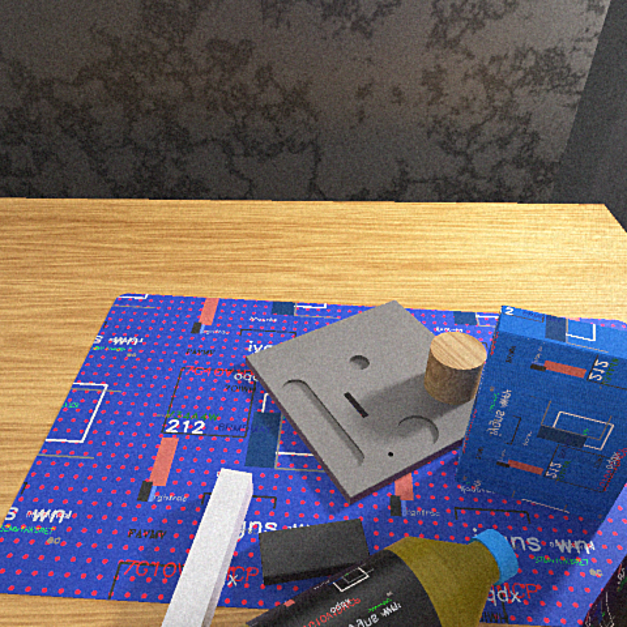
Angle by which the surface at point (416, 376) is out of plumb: 90°
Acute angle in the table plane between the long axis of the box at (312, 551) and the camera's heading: 79°
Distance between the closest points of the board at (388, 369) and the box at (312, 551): 1.8 cm
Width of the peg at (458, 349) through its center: 4.6 cm
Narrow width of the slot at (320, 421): 2.3 cm
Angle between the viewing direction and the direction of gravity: 51°
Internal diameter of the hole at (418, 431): 3.3 cm
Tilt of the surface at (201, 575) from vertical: 90°
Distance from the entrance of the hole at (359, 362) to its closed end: 0.5 cm
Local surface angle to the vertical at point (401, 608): 75°
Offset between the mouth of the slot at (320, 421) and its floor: 0.3 cm
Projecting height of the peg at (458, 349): 4.1 cm
